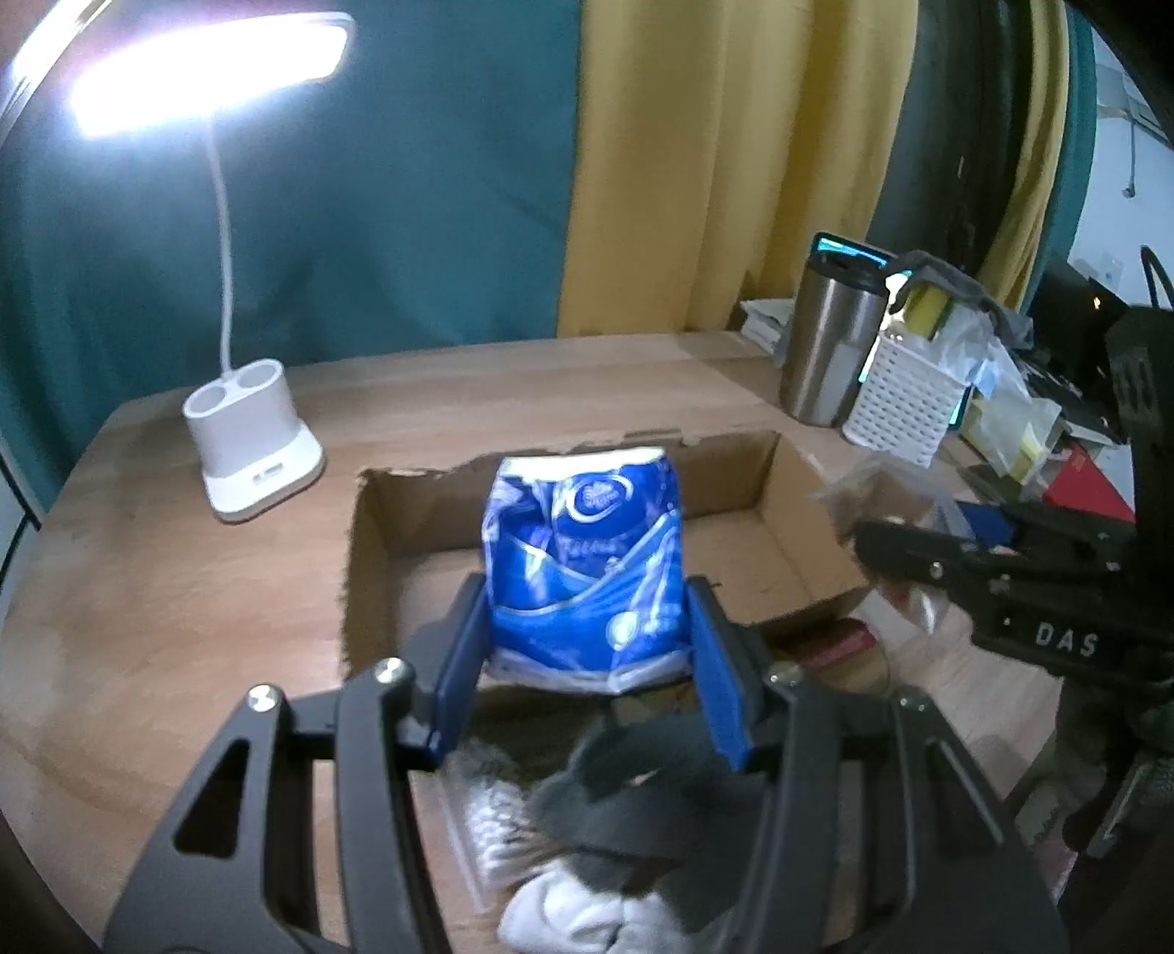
Tell me how wide the blue packet is. Round it.
~5 centimeters

Find the depth of the blue packet. Round it.
~12 centimeters

